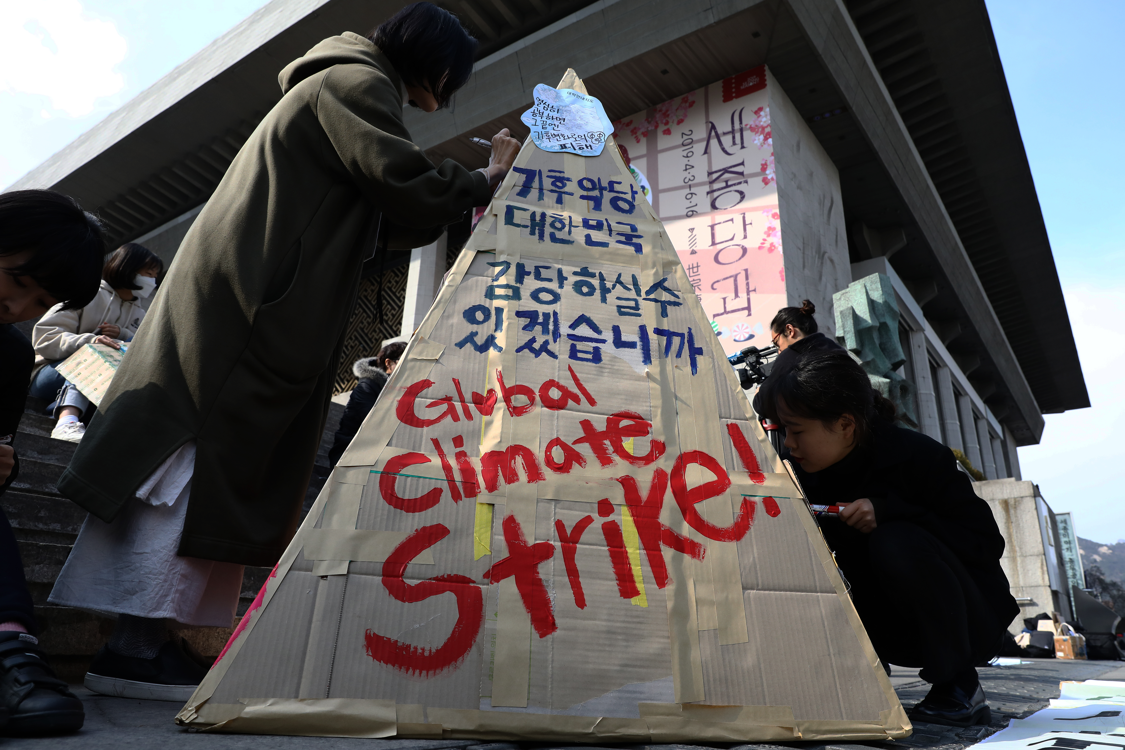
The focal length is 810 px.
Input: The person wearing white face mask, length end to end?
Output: 2.9 feet.
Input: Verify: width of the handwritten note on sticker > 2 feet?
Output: No.
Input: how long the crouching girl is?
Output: 3.3 feet.
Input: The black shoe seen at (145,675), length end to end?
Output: 0.8 feet.
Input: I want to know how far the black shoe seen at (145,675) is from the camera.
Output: 5.5 feet.
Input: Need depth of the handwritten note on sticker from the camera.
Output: 7.1 feet.
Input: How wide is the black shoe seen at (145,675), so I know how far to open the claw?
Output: 0.3 feet.
